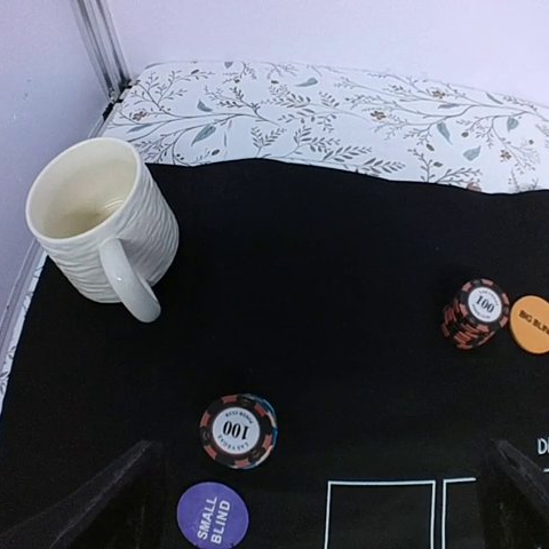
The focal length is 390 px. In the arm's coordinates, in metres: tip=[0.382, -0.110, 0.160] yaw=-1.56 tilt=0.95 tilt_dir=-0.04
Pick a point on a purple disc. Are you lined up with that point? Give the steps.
Purple disc: at (212, 511)
Spot straight below the gripper: (307, 465)
Error right in the image ≈ -0.060 m
Error up in the image ≈ -0.033 m
Image right, in the arm's axes = (cos(yaw), sin(yaw)) = (cos(-1.56), sin(-1.56)) = (0.011, -1.000)
Image up, in the arm's axes = (-sin(yaw), cos(yaw)) = (1.000, 0.011)
Move = error right × image right + error up × image up = -0.060 × (0.011, -1.000) + (-0.033) × (1.000, 0.011) = (-0.034, 0.060) m
New position = tip + move = (0.382, -0.110) + (-0.034, 0.060) = (0.348, -0.050) m
Length of the move = √((-0.034)² + 0.060²) = 0.069 m
Lined up (within 0.02 m)? 0.069 ≥ 0.02, so no
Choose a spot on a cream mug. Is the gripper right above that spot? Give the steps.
Cream mug: at (102, 243)
Spot straight below the gripper: (307, 465)
Error right in the image ≈ -0.130 m
Error up in the image ≈ 0.117 m
Image right, in the arm's axes = (cos(yaw), sin(yaw)) = (cos(-1.56), sin(-1.56)) = (0.011, -1.000)
Image up, in the arm's axes = (-sin(yaw), cos(yaw)) = (1.000, 0.011)
Move = error right × image right + error up × image up = -0.130 × (0.011, -1.000) + 0.117 × (1.000, 0.011) = (0.116, 0.131) m
New position = tip + move = (0.382, -0.110) + (0.116, 0.131) = (0.498, 0.021) m
Length of the move = √(0.116² + 0.131²) = 0.175 m
Lined up (within 0.02 m)? 0.175 ≥ 0.02, so no
